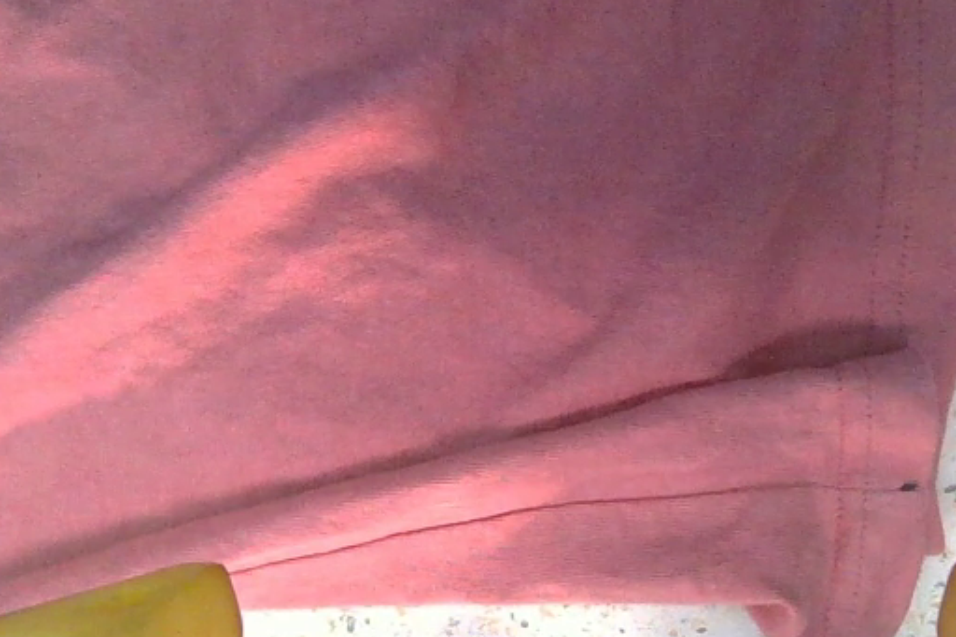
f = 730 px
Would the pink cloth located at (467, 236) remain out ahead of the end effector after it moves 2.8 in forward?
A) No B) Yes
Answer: B
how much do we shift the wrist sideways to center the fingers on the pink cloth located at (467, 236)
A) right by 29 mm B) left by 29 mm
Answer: B
